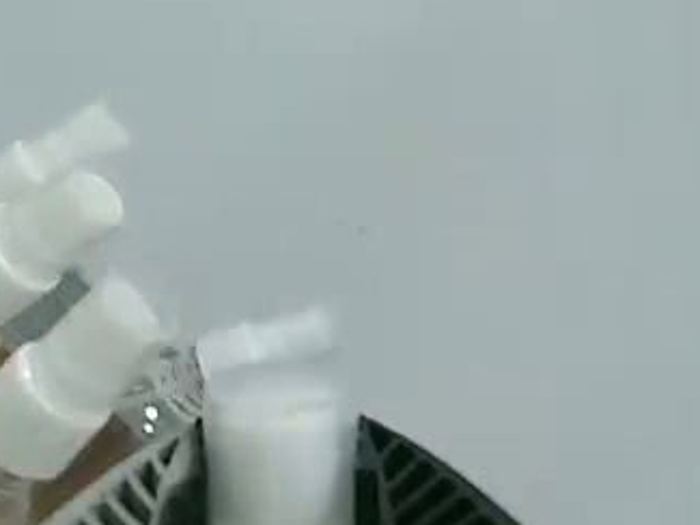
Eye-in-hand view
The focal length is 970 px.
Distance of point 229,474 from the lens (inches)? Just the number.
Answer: 4.9
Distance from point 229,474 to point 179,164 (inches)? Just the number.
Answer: 15.7
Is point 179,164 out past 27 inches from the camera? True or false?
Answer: False.
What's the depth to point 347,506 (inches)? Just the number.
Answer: 5.0
